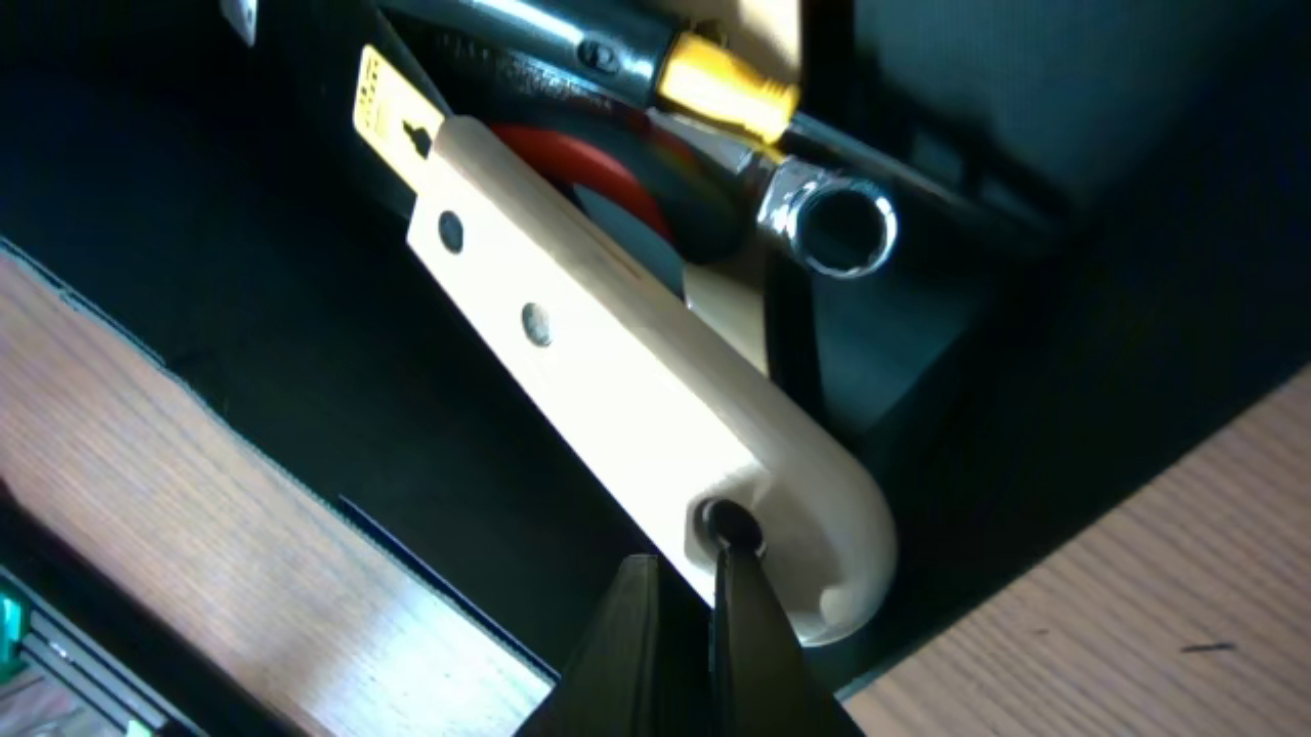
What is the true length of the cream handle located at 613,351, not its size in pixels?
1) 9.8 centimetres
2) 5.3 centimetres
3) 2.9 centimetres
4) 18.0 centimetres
1) 9.8 centimetres
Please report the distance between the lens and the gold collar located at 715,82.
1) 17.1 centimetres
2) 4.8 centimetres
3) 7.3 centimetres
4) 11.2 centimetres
4) 11.2 centimetres
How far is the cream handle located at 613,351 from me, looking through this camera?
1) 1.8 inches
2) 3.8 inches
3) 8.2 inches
2) 3.8 inches
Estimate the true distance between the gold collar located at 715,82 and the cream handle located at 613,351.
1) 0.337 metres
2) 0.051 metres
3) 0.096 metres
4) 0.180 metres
2) 0.051 metres
